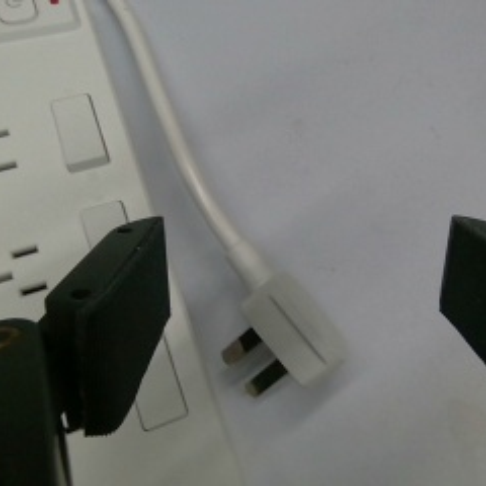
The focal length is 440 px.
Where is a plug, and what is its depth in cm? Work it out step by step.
Position in the image: (294, 329)
Edge pixels: (245, 302), (311, 384)
Size in the image = sqrt((311 - 245)^2 + (384 - 302)^2) = 105 px
Real size ≈ 3.3 cm
Depth = focal length * real size / size in the image = 440 * 3.3 / 105 = 13.8 cm
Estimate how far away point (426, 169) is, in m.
0.203
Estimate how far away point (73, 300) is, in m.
0.071
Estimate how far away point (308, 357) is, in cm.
13.7
